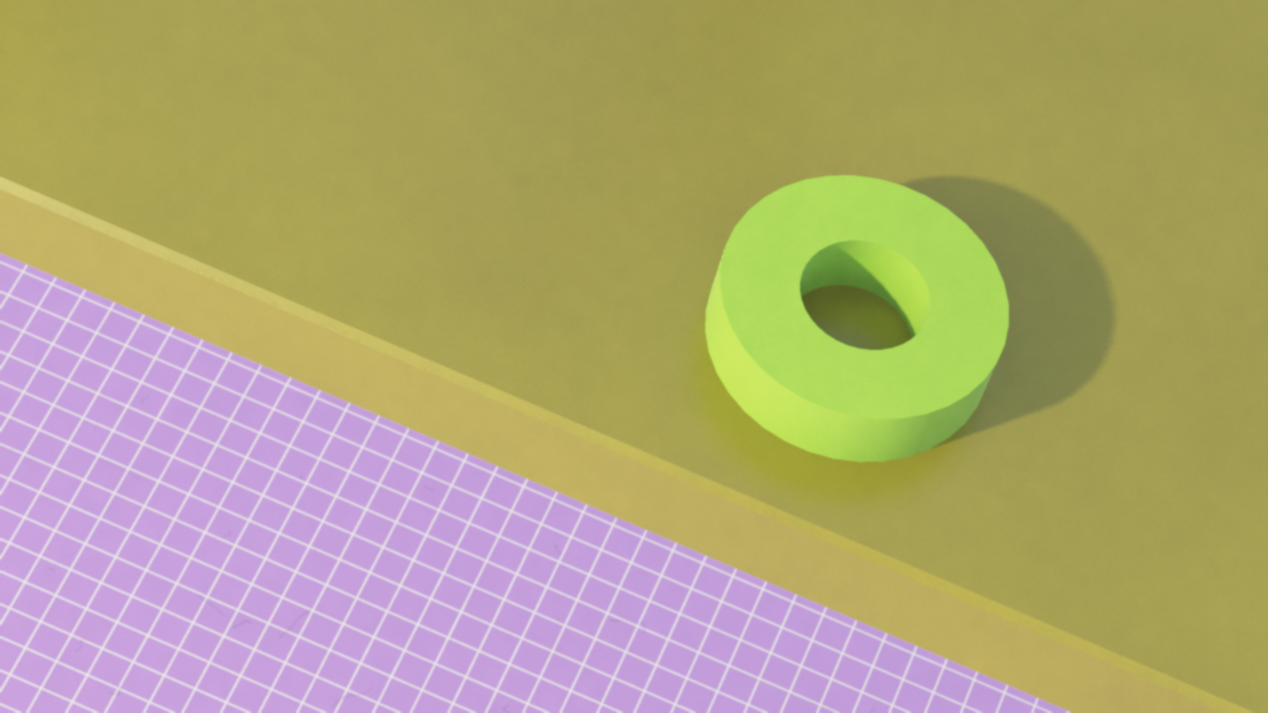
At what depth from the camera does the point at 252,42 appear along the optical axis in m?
1.002

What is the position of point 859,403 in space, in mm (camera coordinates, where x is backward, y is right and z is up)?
(-949, 53, -11)

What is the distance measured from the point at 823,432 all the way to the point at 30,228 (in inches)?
7.79

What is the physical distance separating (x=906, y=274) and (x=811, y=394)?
0.160ft

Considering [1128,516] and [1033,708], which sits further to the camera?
[1033,708]

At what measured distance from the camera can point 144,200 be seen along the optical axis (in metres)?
0.970

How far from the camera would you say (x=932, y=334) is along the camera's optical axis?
37.95 inches

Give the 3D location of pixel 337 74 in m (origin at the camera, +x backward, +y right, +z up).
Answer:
(-1.001, -0.074, 0.070)

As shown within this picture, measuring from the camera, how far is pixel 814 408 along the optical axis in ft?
3.112

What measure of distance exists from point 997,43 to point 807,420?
142 mm

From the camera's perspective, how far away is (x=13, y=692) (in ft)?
6.131

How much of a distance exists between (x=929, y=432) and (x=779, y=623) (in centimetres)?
100.6

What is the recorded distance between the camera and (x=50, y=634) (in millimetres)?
1889

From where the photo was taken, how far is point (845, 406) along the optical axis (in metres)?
0.948

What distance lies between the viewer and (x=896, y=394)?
952 millimetres

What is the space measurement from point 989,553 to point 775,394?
0.207 feet

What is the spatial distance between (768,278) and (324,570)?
39.08 inches

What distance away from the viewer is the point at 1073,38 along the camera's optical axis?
3.441ft

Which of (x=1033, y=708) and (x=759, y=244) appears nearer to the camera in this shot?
(x=759, y=244)

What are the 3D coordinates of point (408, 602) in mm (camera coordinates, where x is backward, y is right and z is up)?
(-1932, -108, -118)
